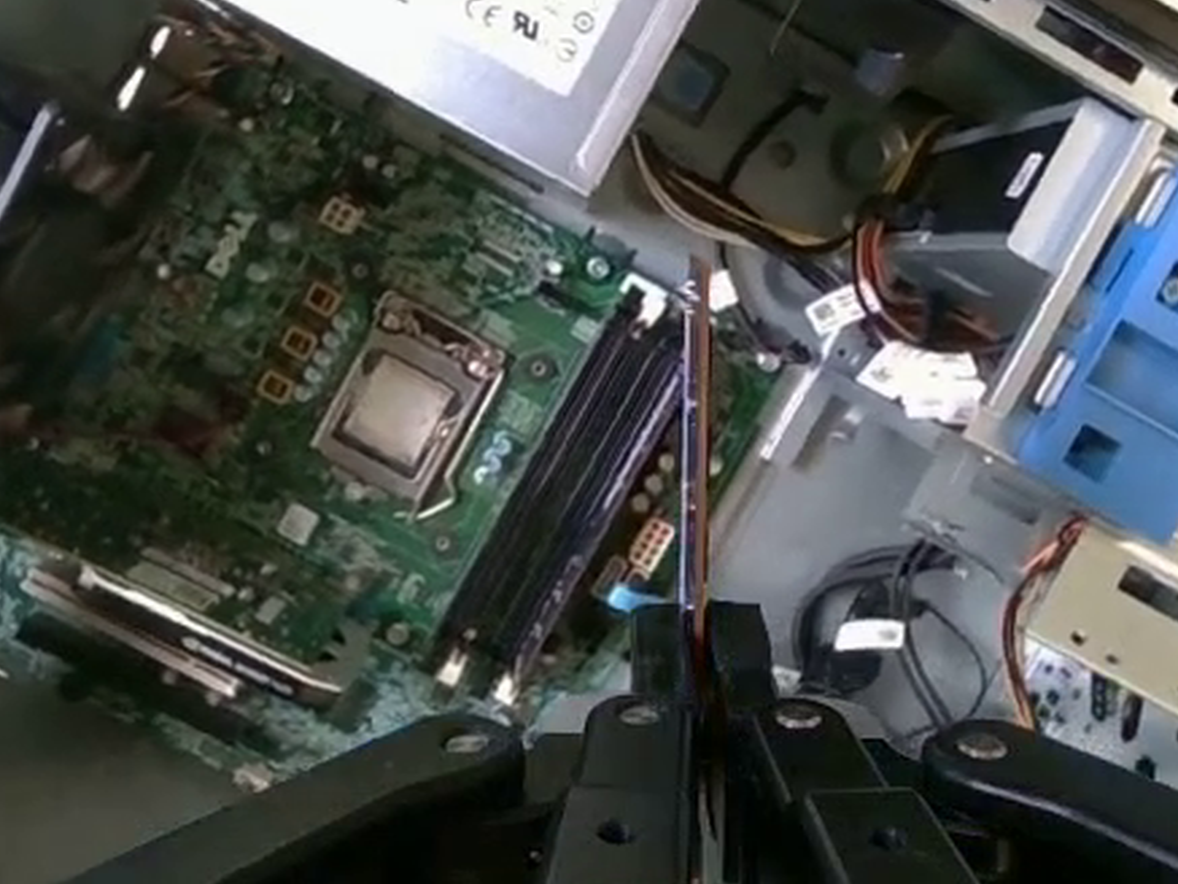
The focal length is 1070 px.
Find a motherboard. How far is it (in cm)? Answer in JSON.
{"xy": [349, 454], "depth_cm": 39.3}
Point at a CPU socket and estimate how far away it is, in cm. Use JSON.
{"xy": [421, 386], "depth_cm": 39.3}
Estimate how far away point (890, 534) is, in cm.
42.3
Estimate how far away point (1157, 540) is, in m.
0.249
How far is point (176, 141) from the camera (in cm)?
32.4
